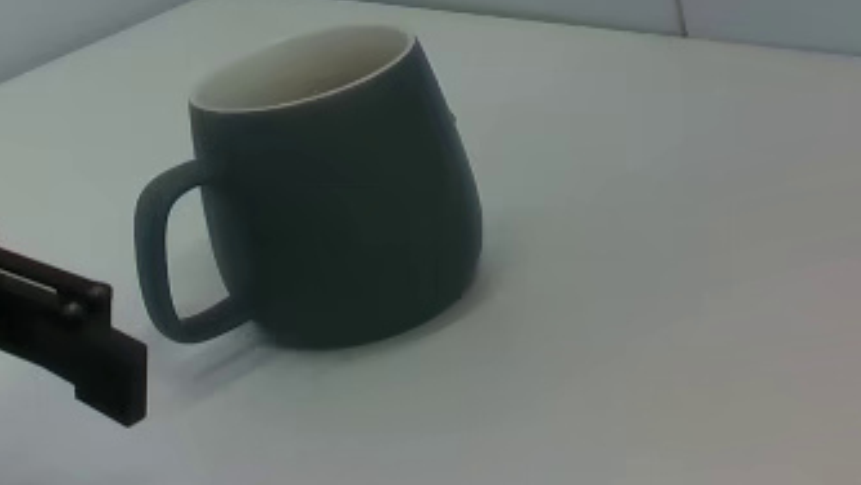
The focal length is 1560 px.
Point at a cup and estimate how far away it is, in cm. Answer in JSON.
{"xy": [331, 168], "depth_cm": 49.9}
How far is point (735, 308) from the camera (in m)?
0.48
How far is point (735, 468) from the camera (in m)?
0.40
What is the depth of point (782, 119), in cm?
59.6
